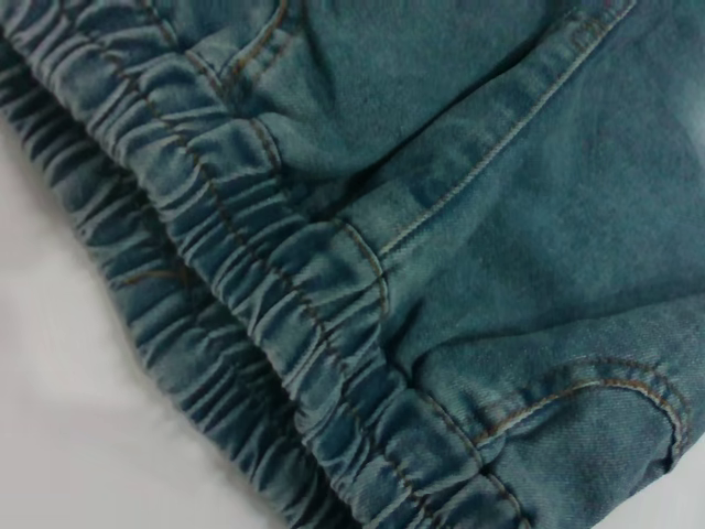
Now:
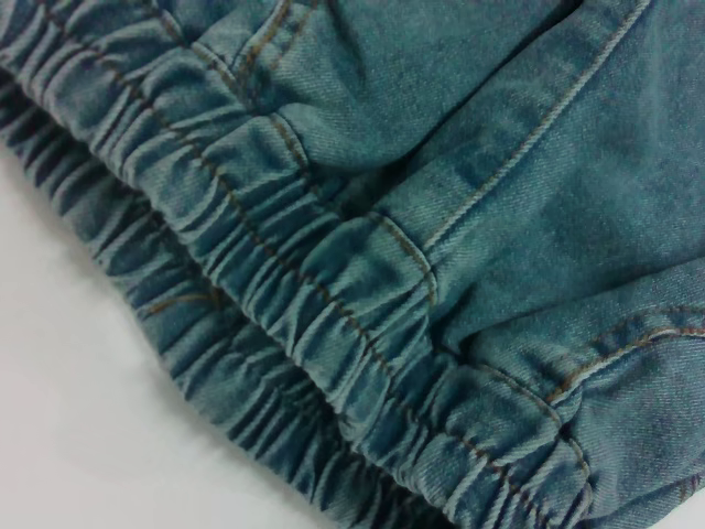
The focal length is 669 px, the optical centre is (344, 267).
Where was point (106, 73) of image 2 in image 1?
[108, 65]
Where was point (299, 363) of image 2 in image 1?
[257, 342]
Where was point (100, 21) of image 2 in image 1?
[107, 21]
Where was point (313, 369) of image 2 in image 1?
[270, 349]
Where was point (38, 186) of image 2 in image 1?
[33, 159]
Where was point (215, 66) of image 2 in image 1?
[205, 72]
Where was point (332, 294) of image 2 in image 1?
[294, 284]
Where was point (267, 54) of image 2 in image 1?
[251, 68]
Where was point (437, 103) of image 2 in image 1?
[396, 126]
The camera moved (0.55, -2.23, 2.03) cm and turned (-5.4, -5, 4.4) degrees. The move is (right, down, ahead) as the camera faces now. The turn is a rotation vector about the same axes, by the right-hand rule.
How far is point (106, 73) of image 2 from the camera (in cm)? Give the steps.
In image 1: (108, 65)
Lens distortion: small
Without the rotation = (108, 65) rotated by (5.4, 5, -4.4) degrees = (148, 18)
Disparity in y = 18 - 73 = -55 px
Pixels from centre = 18 - 267 = -249 px
Depth = (focal length * move down - pixels from centre * move ahead) / disparity = (669 * (-2.23) - (-249) * 2.03) / (-55) = (-1491.87 - (-505.47)) / (-55) = -986.4 / (-55) = 17.9 cm
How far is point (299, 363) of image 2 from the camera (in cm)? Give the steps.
In image 1: (257, 342)
Lens distortion: small
Without the rotation = (257, 342) rotated by (5.4, 5, -4.4) degrees = (320, 282)
Disparity in y = 282 - 363 = -81 px
Pixels from centre = 282 - 267 = 15 px
Depth = (focal length * move down - pixels from centre * move ahead) / disparity = (669 * (-2.23) - 15 * 2.03) / (-81) = (-1491.87 - 30.45) / (-81) = -1522.32 / (-81) = 18.8 cm
